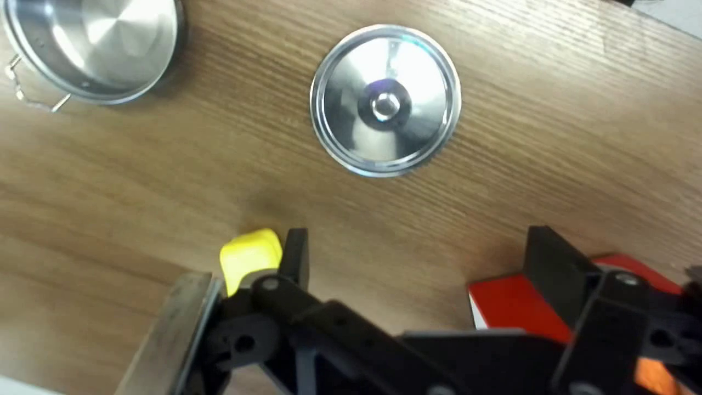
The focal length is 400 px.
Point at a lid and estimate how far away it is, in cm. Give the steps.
Position in the image: (386, 85)
Edge pixels: (330, 154), (439, 45)
Span in the image = sqrt((439 - 330)^2 + (154 - 45)^2) = 154 px
Real span: about 9.8 cm
Depth = focal length * real span / span in the image = 400 * 9.8 / 154 = 25.5 cm
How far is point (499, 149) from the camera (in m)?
0.272
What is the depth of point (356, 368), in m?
0.079
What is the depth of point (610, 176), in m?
0.275
